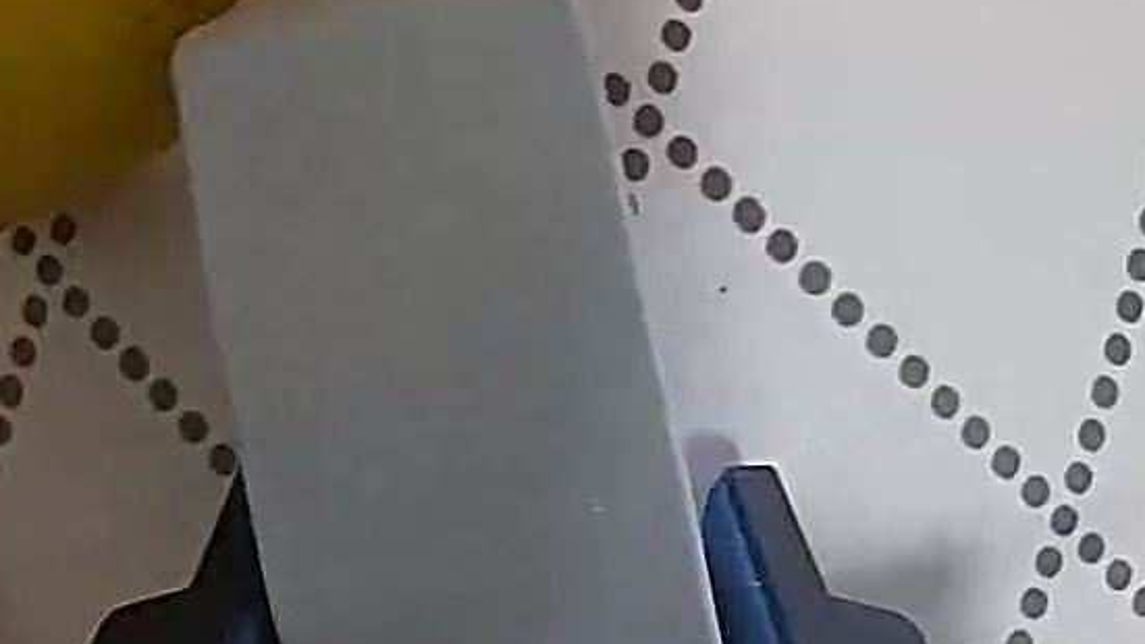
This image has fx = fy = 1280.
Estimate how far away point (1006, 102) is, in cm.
12.6
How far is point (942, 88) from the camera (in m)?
0.127
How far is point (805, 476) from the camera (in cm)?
12.2
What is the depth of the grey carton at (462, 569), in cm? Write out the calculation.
Physical size ~ 3.3 cm
Edges: (273, 609), (698, 520)
Size in pixels = sqrt((698 - 273)**2 + (609 - 520)**2) = 434 px
Distance from the camera = focal length * physical size / size in pixels = 1280 * 3.3 / 434 = 9.7 cm
